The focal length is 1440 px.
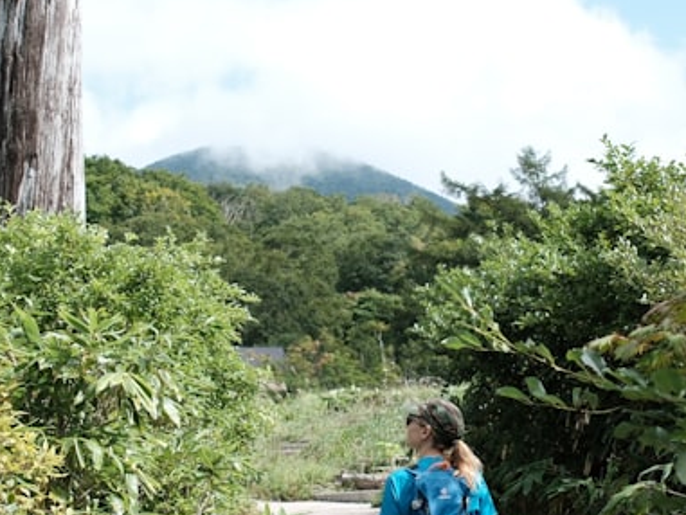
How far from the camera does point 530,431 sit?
10300 mm

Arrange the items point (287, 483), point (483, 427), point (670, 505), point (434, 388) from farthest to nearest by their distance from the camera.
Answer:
point (434, 388)
point (287, 483)
point (483, 427)
point (670, 505)

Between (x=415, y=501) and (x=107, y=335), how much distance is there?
1.60 metres

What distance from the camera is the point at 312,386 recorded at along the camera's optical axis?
34068mm

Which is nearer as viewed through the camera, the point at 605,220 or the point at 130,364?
the point at 130,364

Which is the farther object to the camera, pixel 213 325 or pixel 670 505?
pixel 213 325

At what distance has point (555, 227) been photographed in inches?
445

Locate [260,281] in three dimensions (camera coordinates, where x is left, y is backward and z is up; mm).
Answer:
(4247, -74377, -1267)

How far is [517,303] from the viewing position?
10.7 meters

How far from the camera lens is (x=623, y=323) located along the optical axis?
9891 millimetres

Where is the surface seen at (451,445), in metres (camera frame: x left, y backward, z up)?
(-0.45, -6.02, -0.79)

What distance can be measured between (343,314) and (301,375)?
33720mm

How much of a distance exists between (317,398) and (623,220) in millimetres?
11363

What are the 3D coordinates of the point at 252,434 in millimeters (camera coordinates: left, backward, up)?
(434, -6968, -859)

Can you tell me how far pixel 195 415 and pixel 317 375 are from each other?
37222mm

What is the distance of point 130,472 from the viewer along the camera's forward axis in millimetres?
4704

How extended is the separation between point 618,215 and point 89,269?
18.5 feet

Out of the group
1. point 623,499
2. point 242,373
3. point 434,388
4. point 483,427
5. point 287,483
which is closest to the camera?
point 623,499

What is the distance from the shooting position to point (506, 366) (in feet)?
34.6

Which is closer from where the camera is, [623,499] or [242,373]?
[623,499]

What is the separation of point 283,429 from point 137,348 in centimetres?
1244

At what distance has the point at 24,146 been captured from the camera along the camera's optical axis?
25.1 feet

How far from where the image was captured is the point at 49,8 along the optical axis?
7.65 m
